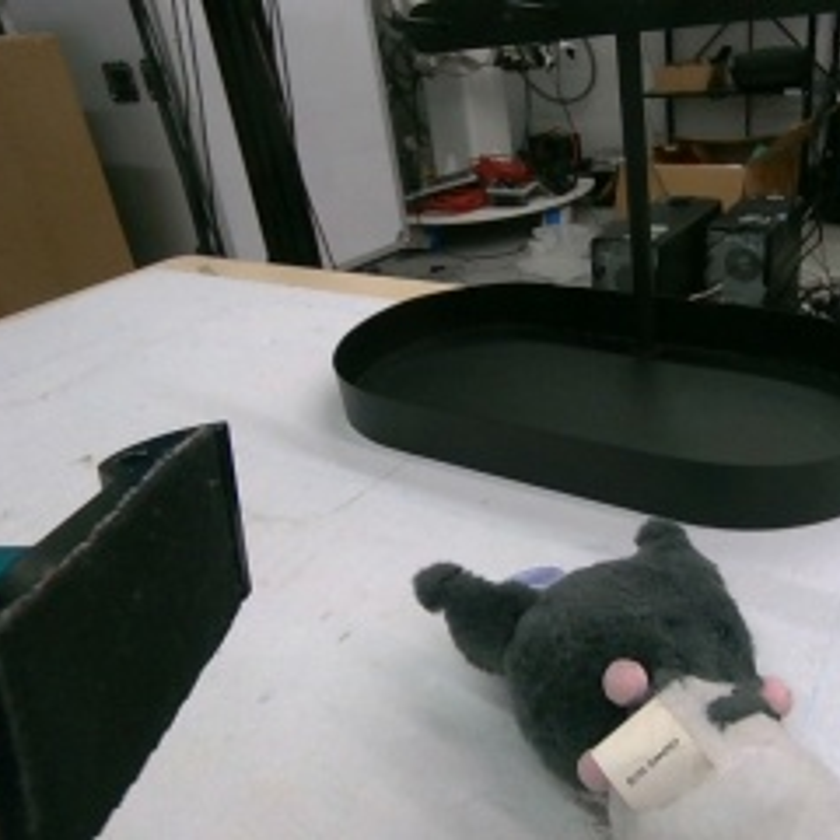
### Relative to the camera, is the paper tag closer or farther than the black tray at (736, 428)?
closer

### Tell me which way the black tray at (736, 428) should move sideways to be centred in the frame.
left

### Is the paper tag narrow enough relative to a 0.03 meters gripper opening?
Yes

